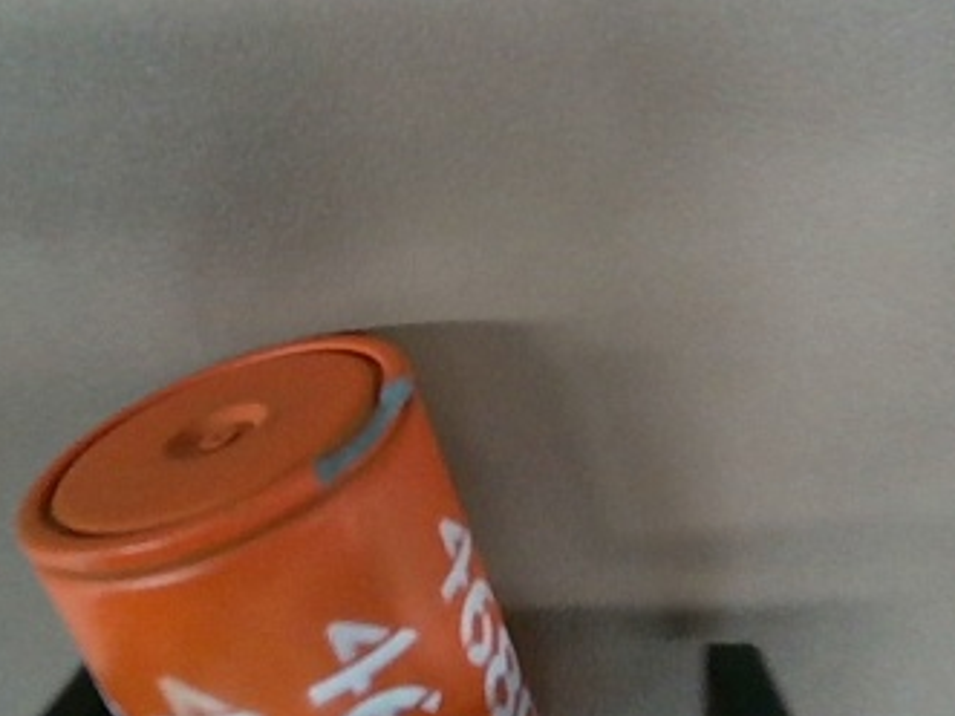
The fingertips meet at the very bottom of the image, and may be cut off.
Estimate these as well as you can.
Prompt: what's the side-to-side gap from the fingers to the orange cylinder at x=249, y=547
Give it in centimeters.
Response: Left 1.3 centimeters

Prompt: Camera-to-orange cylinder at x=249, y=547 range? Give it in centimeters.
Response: 10.6 centimeters

